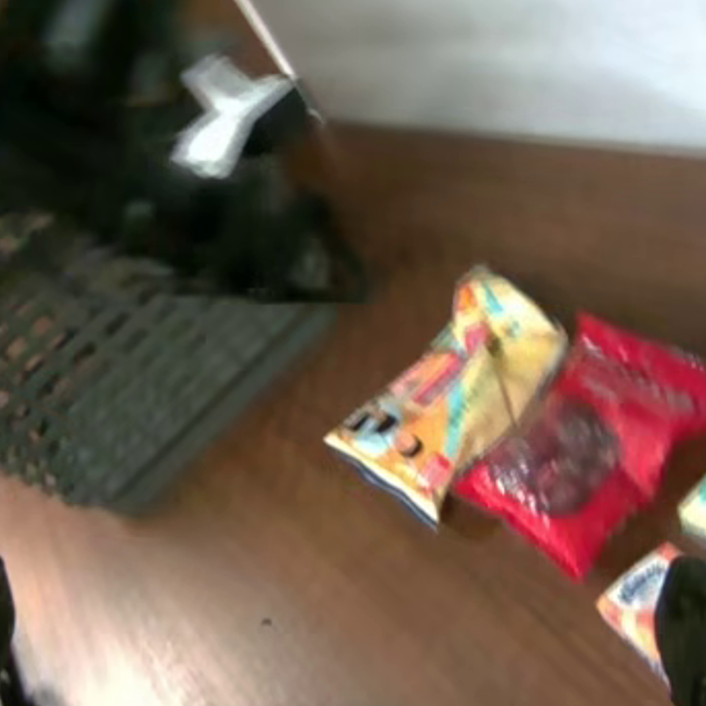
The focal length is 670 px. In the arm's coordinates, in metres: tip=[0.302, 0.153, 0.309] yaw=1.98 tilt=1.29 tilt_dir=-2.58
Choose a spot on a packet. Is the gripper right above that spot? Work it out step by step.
Packet: pixel (431, 425)
Spot straight below the gripper: below the image
Error right in the image ~ -0.069 m
Error up in the image ~ 0.264 m
Image right, in the arm's axes = (cos(yaw), sin(yaw)) = (cos(1.98), sin(1.98)) = (-0.398, 0.917)
Image up, in the arm's axes = (-sin(yaw), cos(yaw)) = (-0.917, -0.398)
Move = error right * image right + error up * image up = -0.069 * (-0.398, 0.917) + 0.264 * (-0.917, -0.398) = (-0.215, -0.168) m
New position = tip + move = (0.302, 0.153) + (-0.215, -0.168) = (0.087, -0.015) m
Distance to move = sqrt((-0.215)**2 + (-0.168)**2) = 0.273 m
Lined up (within 0.02 m)? 0.273 >= 0.02, so no
